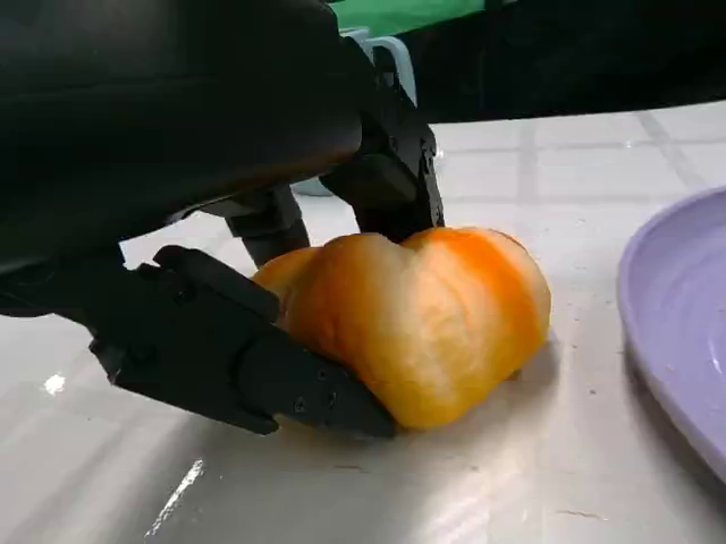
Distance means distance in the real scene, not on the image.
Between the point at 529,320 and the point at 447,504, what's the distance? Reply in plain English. The distance is about 5.5 centimeters.
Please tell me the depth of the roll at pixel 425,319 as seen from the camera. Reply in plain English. 11.1 centimeters from the camera.
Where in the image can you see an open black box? I'd need a view that shows the open black box, and this one doesn't.
